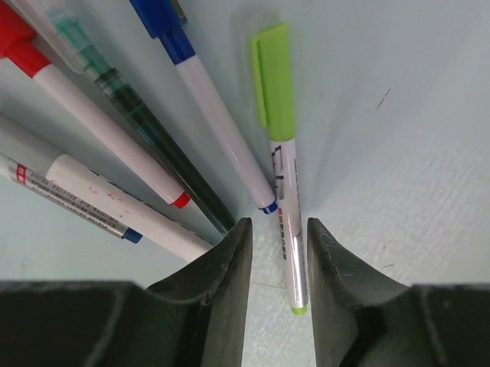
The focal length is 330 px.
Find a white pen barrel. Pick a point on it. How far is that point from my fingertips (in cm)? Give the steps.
Where the fingertips would meet: at (279, 223), depth ≈ 14.9 cm
White pen barrel: at (191, 69), depth ≈ 11.7 cm
Forward = object depth − fingertip depth = 11.7 − 14.9 = -3.2 cm
Right of the fingertips ≈ -3.1 cm
Down from the fingertips ≈ -5.9 cm
Total distance = √(forward² + right² + down²) = √((-3.2)² + (-3.1)² + (-5.9)²) = 7.4 cm
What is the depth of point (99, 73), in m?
0.117
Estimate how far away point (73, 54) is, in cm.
11.4
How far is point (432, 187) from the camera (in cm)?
15.4
